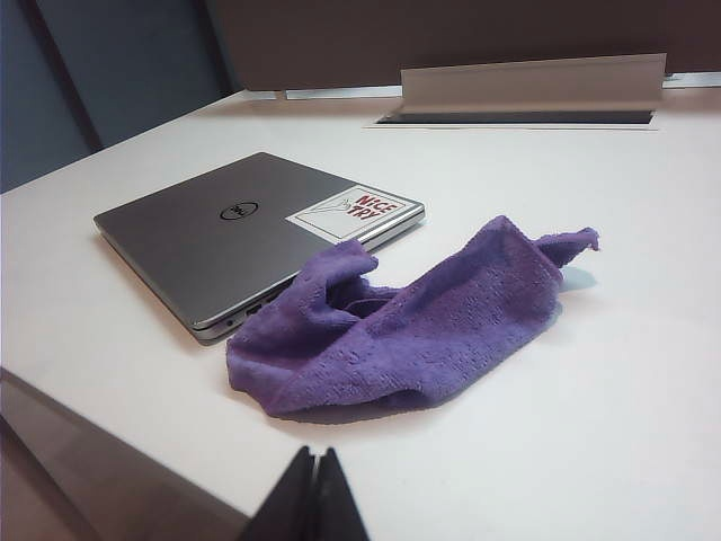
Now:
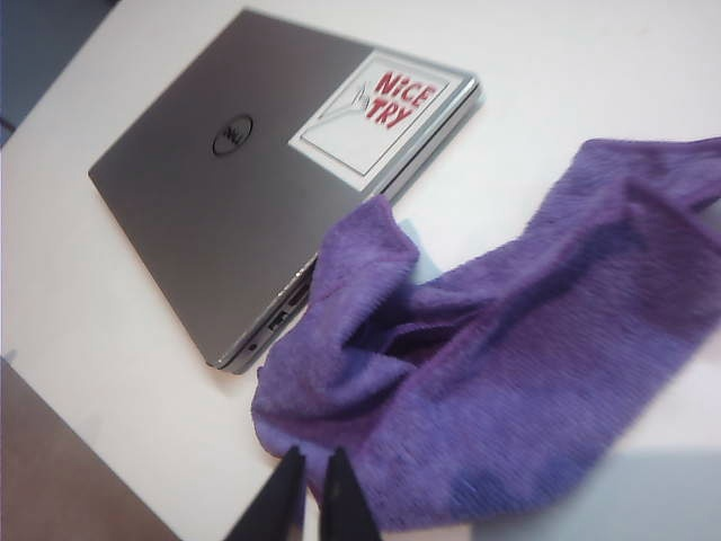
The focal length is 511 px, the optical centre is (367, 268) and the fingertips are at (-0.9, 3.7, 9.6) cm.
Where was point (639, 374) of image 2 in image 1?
[500, 338]
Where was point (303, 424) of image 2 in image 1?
[266, 358]
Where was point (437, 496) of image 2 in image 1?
[370, 375]
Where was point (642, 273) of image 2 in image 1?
[507, 280]
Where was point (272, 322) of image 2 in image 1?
[249, 310]
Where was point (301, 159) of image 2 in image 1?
[294, 227]
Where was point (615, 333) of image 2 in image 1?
[488, 316]
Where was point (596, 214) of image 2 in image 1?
[485, 238]
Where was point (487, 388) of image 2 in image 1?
[408, 337]
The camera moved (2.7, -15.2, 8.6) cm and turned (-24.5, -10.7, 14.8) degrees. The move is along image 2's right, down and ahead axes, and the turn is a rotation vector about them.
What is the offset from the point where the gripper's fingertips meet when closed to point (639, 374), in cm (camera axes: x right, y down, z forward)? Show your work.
In image 1: (500, 338)
Lens distortion: small
Without the rotation = (500, 338) rotated by (24.5, 10.7, -14.8) degrees = (604, 58)
Parallax in y = 58 - 374 = -316 px
Pixels from centre = 58 - 268 = -210 px
Depth = (focal length * move down - pixels from centre * move ahead) / parallax = (511 * (-15.2) - (-210) * 8.6) / (-316) = (-7767.2 - (-1806)) / (-316) = -5961.2 / (-316) = 18.9 cm
Right of the camera = (x - centre x) * depth / focal length = (639 - 367) * 18.9 / 511 = 10.1 cm
Down from the camera = (y - centre y) * depth / focal length = (374 - 268) * 18.9 / 511 = 3.9 cm
Offset = (right, down, depth) - fingertips = (10.1, 3.9, 18.9) - (-0.9, 3.7, 9.6) = (11.0, 0.2, 9.3) cm
Between the fingers? no
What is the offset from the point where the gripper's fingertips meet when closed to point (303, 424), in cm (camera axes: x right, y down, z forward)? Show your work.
In image 1: (266, 358)
Lens distortion: small
Without the rotation = (266, 358) rotated by (24.5, 10.7, -14.8) degrees = (360, 148)
Parallax in y = 148 - 424 = -276 px
Pixels from centre = 148 - 268 = -120 px
Depth = (focal length * move down - pixels from centre * move ahead) / parallax = (511 * (-15.2) - (-120) * 8.6) / (-276) = (-7767.2 - (-1032)) / (-276) = -6735.2 / (-276) = 24.4 cm
Right of the camera = (x - centre x) * depth / focal length = (303 - 367) * 24.4 / 511 = -3.1 cm
Down from the camera = (y - centre y) * depth / focal length = (424 - 268) * 24.4 / 511 = 7.4 cm
Offset = (right, down, depth) - fingertips = (-3.1, 7.4, 24.4) - (-0.9, 3.7, 9.6) = (-2.2, 3.7, 14.8) cm
Between the fingers? no
